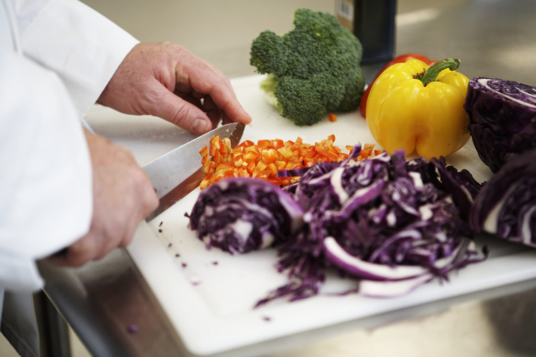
I'm about to grab the kitchen knife. How wide is it? (Unit: mm) Roughly is fine. Reply in plain English.
The width of the kitchen knife is 41 mm.

In the real world, how wide is the broccoli floret? (Unit: mm) Roughly is fine. Reply in plain English.
In reality, the broccoli floret is 134 mm wide.

Is the breadth of the yellow bell pepper at pixel x=420, y=108 smaller than 200 mm? Reply YES or NO.
YES.

Camera distance of the broccoli floret? (Unit: mm) Roughly is fine. Reply in plain English.
From the lens, the broccoli floret is about 795 mm away.

